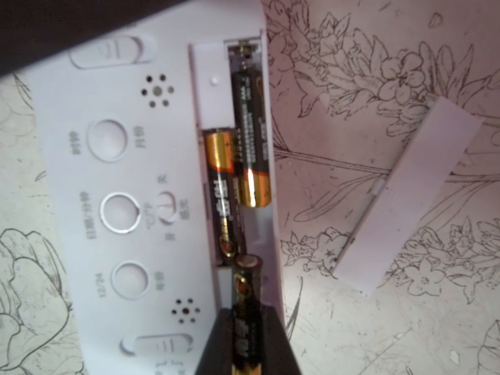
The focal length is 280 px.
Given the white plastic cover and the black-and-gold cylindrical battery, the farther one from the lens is the white plastic cover.
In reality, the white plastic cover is 2.7 centimetres wide.
